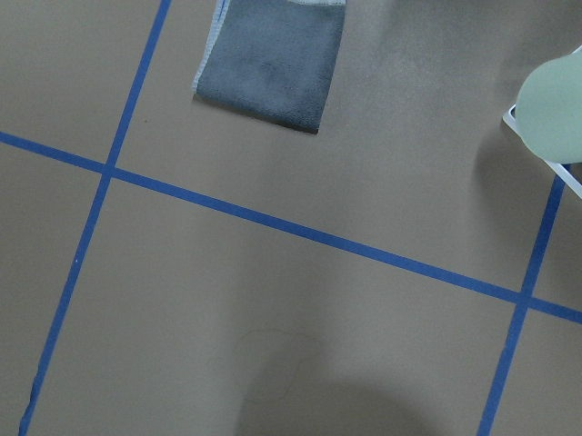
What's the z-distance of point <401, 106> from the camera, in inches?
~15.0 inches.

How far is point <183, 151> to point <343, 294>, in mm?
~202 millimetres.

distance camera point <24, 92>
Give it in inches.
~16.7 inches.

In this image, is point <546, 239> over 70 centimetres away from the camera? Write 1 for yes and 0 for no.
0

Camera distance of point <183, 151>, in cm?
~40.2 centimetres.

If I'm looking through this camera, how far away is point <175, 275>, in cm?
~39.6 centimetres.

